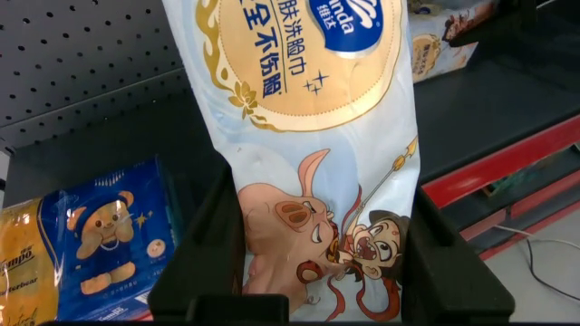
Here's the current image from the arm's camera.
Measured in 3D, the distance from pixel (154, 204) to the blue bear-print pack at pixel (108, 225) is 46 mm.
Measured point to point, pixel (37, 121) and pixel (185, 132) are 207 mm apart.
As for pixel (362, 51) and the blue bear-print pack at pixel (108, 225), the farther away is the blue bear-print pack at pixel (108, 225).
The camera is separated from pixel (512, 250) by 1167 mm.
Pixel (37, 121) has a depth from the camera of 420 mm.
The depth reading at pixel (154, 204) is 294 mm.
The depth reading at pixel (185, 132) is 424 mm.
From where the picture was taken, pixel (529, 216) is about 1122 mm away.
